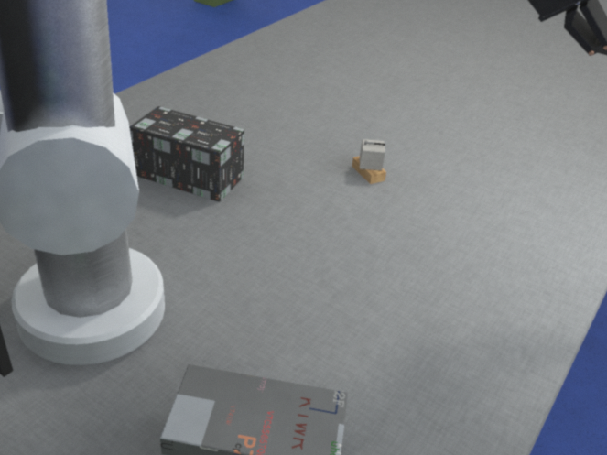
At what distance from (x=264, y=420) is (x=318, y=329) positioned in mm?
176

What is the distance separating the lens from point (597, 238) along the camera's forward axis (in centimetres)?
80.2

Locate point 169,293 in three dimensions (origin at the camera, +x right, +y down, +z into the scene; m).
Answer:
(-0.138, 0.068, 0.670)

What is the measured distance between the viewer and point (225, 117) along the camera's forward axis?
0.983 metres

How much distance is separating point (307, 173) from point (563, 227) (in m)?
0.326

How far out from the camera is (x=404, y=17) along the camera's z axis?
54.59 inches

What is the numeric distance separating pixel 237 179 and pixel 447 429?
1.362 ft

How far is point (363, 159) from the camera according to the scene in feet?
2.806

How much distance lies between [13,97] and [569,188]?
707 millimetres

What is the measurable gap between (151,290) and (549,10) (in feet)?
1.513

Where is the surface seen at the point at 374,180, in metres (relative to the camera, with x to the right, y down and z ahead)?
(0.093, -0.061, 0.863)

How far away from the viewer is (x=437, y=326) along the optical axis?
662 mm

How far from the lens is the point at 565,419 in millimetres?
1346

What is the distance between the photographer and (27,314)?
1.916ft

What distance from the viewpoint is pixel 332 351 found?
0.625m

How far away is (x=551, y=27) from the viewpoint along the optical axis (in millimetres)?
1391

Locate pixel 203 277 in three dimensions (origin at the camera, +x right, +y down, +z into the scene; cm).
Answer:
(-10.6, 5.4, 69.3)

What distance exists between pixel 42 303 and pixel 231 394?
21.9 cm
